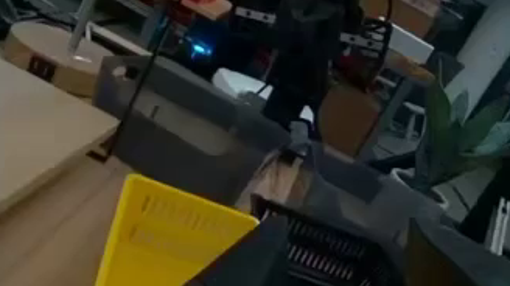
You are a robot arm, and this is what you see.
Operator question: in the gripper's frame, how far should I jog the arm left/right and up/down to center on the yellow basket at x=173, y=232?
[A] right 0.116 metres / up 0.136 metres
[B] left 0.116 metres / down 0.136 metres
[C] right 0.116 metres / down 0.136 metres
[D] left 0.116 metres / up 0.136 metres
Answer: B
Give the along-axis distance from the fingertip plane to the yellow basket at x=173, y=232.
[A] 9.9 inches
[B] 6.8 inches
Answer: A
